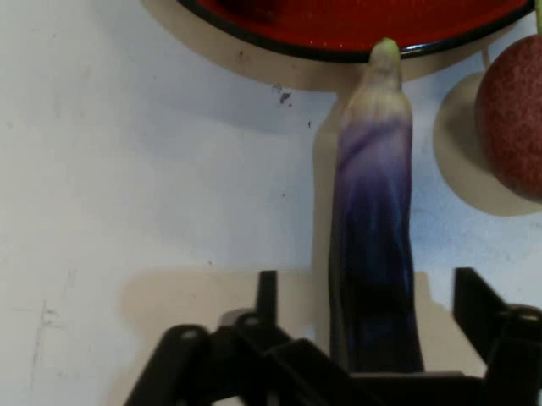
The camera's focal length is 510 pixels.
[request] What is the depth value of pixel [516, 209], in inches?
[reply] Its depth is about 9.1 in.
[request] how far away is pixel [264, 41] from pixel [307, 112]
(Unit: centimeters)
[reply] ~4.2 cm
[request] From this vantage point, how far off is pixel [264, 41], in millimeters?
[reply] That's 219 mm.
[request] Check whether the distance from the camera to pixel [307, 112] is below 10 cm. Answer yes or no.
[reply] no
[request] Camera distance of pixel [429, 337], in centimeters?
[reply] The camera is 22.9 cm from pixel [429, 337].
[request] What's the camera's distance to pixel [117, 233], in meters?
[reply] About 0.247 m from the camera.
